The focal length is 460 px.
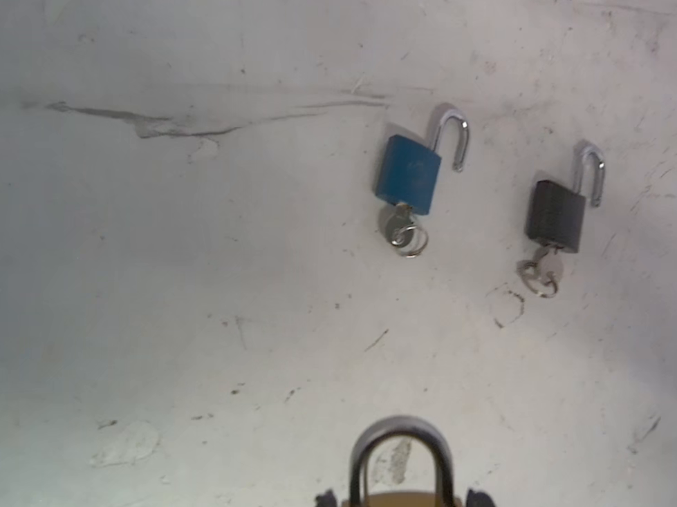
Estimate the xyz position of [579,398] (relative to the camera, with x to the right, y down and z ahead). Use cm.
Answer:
(13.5, 7.5, 24.2)

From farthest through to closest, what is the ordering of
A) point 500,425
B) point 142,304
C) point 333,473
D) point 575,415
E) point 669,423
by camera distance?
point 669,423 → point 575,415 → point 500,425 → point 333,473 → point 142,304

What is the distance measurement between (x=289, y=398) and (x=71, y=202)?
9.4cm

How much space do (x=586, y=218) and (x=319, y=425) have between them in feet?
0.578

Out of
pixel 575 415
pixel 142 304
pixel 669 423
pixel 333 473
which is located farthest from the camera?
pixel 669 423

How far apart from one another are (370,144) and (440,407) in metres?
0.114

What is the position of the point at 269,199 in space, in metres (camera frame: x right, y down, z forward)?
(-0.024, -0.019, 0.179)

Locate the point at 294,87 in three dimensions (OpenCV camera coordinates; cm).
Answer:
(-1.5, -5.9, 18.2)

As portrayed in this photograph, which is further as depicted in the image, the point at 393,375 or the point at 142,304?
the point at 393,375

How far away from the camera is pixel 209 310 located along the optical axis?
0.171 metres

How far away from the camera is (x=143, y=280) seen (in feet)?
0.537

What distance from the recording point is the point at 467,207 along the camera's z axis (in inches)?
8.38

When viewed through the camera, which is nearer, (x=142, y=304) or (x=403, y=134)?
(x=142, y=304)

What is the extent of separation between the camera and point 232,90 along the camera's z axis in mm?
174

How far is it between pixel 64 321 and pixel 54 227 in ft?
0.088

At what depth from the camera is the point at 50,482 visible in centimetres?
15.4

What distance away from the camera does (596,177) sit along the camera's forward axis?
246 mm

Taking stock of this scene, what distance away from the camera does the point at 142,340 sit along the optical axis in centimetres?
16.3

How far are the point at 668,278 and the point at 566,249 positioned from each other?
0.107 meters

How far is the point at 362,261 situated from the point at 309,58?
0.252 ft

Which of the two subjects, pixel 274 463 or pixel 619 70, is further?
pixel 619 70

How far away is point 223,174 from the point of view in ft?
0.567

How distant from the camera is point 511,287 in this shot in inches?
8.79
